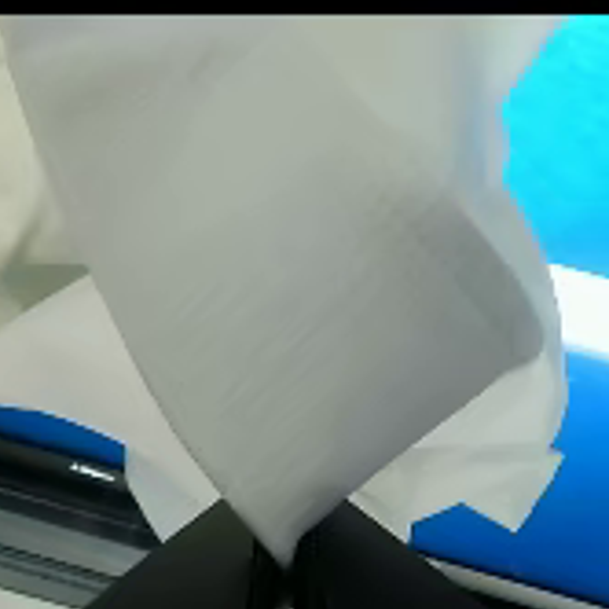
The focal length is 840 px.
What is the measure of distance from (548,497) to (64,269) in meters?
0.261

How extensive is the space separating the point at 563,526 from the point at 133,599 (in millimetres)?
368

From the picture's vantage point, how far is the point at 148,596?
11.1cm

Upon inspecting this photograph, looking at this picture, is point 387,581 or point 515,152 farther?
point 515,152

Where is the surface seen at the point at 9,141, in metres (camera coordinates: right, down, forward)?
(-0.112, -0.062, 0.316)

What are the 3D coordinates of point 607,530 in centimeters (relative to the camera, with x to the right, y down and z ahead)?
(15.2, 11.5, 43.6)

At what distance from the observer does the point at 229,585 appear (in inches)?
4.72

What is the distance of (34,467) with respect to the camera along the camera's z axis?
42.6cm

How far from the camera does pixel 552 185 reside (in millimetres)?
346

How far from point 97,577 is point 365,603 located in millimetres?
362

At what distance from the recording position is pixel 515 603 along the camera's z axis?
1.505 feet

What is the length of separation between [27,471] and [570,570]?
291mm

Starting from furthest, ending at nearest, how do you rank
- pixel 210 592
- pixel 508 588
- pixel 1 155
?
pixel 508 588, pixel 1 155, pixel 210 592

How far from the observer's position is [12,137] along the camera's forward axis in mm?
316

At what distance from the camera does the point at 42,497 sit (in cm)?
42.9

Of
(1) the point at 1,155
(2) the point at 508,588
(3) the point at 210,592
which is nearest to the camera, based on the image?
(3) the point at 210,592

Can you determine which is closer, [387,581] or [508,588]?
[387,581]

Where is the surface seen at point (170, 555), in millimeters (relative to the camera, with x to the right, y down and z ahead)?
(-20, 38, 125)

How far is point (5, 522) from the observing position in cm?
42.9

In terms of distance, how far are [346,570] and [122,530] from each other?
334 millimetres

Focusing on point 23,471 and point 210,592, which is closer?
point 210,592

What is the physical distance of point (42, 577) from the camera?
43.7 centimetres
